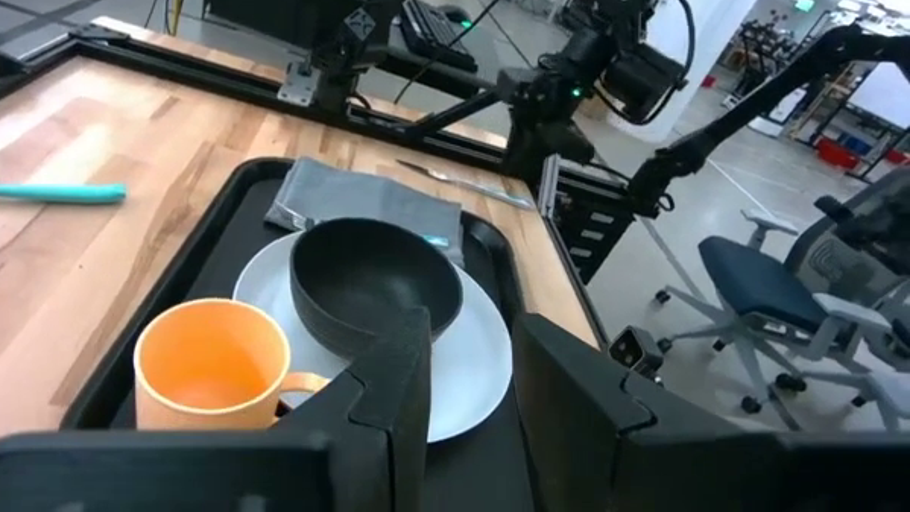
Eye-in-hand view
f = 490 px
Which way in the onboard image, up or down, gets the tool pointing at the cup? Down
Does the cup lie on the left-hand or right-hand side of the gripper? Left
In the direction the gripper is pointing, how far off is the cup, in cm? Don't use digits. Twenty-one centimetres
